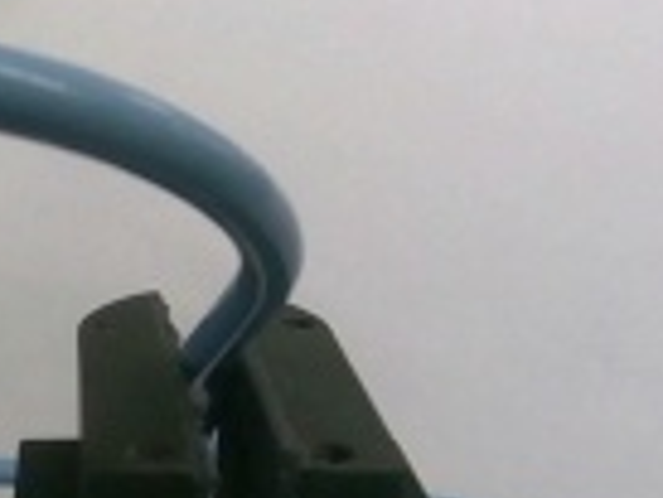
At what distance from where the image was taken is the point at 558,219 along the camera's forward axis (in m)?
0.349

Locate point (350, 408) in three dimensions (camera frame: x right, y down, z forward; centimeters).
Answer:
(0.1, 1.3, 8.9)

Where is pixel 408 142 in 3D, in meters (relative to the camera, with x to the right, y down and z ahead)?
(0.023, -0.035, 0.366)

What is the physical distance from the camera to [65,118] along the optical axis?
2.39 inches

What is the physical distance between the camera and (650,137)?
0.384 metres

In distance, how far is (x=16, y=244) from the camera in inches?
12.05

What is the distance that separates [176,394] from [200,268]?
0.733 feet

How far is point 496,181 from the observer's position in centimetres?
35.8

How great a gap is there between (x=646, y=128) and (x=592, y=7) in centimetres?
7.3

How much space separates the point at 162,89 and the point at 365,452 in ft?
0.993

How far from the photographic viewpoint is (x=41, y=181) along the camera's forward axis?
1.074ft

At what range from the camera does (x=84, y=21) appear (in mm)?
393

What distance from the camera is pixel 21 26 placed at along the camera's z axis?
0.386 meters

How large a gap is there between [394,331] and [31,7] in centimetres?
19.7

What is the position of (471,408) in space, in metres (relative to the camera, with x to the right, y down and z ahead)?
(0.035, 0.042, 0.288)

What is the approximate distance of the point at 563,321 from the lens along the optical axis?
12.48 inches
